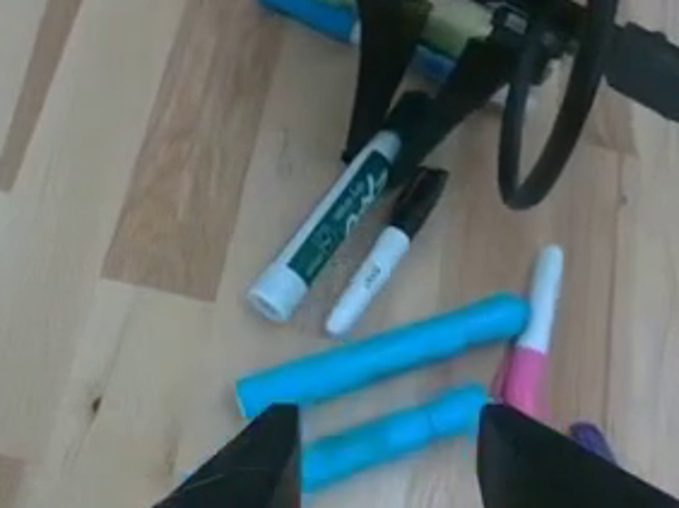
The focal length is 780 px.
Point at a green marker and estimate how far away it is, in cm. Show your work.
Pixel: (282, 282)
Opposite edges: (263, 312), (396, 135)
Apparent span = √((396 − 263)² + (312 − 135)²) = 221 px
True span ≈ 9.2 cm
Distance from the camera = focal length × true span ÷ apparent span = 780 × 9.2 ÷ 221 = 32.5 cm
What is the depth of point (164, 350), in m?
0.302
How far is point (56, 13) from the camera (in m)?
0.342
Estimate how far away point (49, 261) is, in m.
0.307
